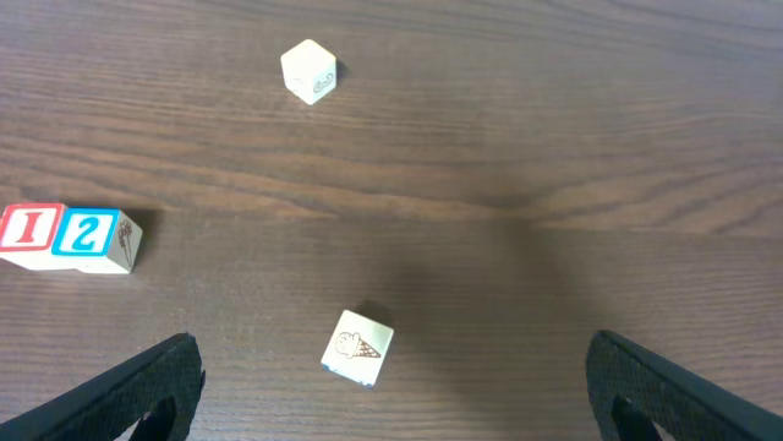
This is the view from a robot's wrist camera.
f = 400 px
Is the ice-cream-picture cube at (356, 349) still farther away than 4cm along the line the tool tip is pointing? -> yes
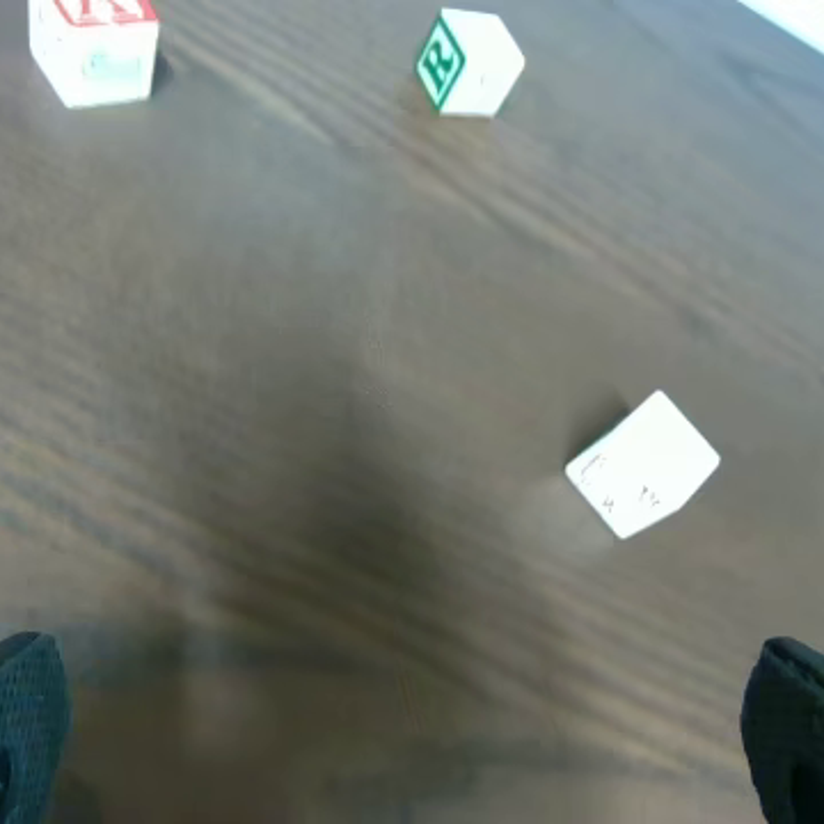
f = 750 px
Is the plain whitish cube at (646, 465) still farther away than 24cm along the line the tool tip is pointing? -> no
